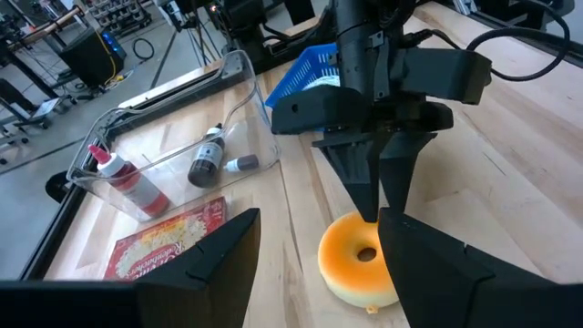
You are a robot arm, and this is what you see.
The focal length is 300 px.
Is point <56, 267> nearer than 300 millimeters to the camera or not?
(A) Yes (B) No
B

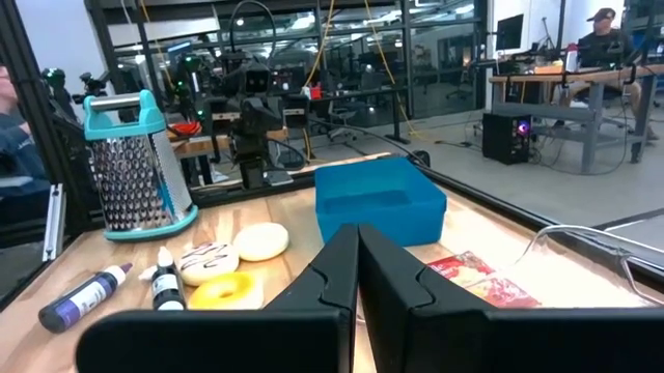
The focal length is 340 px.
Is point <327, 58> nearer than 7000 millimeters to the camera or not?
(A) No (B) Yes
B

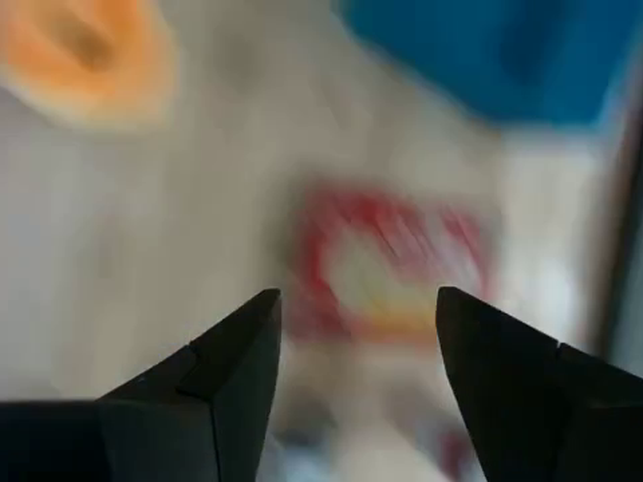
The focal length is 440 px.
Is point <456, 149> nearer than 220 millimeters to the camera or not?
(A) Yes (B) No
B

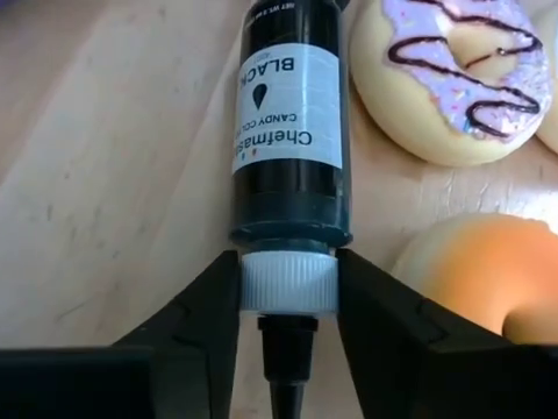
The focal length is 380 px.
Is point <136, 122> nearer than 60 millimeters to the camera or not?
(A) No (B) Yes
A

